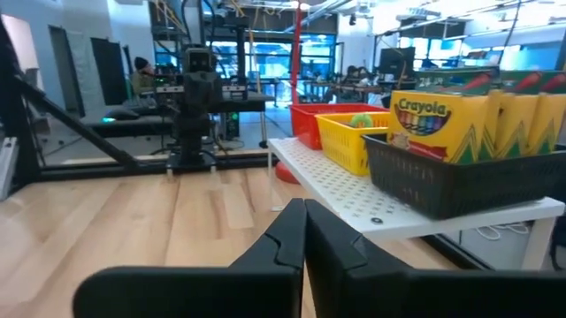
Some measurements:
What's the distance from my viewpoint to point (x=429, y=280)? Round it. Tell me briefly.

About 3 cm.

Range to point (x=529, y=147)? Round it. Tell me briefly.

24 cm from the camera.

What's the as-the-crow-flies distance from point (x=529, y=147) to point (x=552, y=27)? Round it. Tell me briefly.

Best guess: 498 cm.

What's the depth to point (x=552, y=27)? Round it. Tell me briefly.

I'd estimate 362 cm.

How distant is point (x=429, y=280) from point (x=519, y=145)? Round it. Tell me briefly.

About 28 cm, straight-line.

